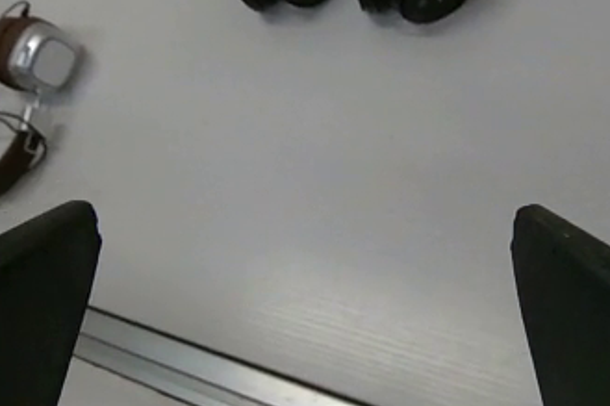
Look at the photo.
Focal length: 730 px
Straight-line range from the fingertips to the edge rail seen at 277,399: 40.9 centimetres.
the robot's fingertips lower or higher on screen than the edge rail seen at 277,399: Higher.
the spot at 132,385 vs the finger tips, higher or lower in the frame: Lower.
